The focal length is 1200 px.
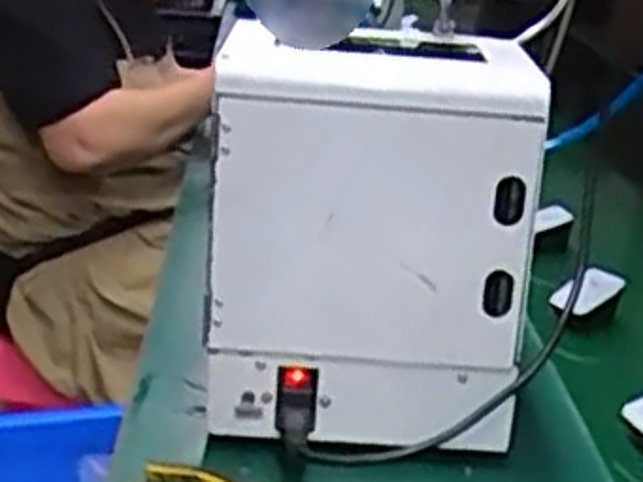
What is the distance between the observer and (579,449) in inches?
34.87

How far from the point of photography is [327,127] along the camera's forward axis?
782mm

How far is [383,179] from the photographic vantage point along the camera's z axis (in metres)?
0.788

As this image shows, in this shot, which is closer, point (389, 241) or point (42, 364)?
point (389, 241)

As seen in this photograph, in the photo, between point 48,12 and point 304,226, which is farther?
point 48,12

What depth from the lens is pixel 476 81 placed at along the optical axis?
0.781 m

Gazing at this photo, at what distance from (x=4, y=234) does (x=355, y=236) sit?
34.42 inches

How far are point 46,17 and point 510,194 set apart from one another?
0.849 meters

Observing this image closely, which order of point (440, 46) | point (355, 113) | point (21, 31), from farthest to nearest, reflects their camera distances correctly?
point (21, 31)
point (440, 46)
point (355, 113)

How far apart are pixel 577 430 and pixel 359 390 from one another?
0.197 m

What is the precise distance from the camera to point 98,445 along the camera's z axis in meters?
1.115

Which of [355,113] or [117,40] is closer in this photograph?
[355,113]

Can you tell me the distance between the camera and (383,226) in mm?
800

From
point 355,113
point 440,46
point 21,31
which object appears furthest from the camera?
point 21,31

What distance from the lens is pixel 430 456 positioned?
2.740 feet

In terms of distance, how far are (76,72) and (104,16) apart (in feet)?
0.318

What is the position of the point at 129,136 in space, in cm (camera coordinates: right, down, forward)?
(-22.9, -12.5, 143.1)

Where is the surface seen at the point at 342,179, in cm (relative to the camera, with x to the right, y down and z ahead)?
(1.4, -4.1, 79.6)

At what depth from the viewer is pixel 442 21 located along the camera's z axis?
89.8 cm

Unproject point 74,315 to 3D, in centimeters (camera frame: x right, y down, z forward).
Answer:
(-31.6, 9.5, 154.4)

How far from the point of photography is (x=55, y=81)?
1456 millimetres

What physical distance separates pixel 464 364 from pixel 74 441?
1.468 ft

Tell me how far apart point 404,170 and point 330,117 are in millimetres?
59
